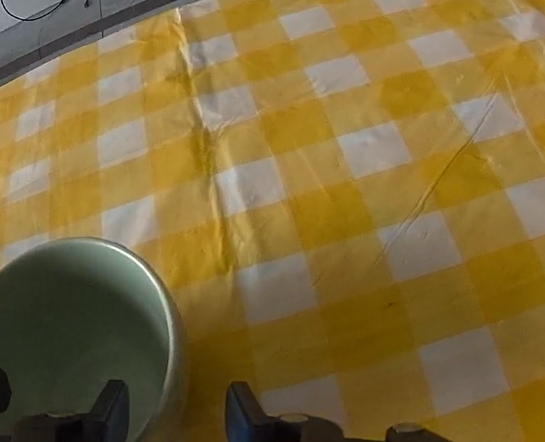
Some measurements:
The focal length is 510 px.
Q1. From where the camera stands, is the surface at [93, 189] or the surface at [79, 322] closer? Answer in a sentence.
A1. For the surface at [93, 189] versus the surface at [79, 322], closer to the camera is the surface at [79, 322].

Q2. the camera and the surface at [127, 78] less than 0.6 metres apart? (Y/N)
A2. Y.

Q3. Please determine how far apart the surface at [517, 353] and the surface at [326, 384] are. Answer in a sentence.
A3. From the surface at [517, 353] to the surface at [326, 384] it is 0.076 metres.

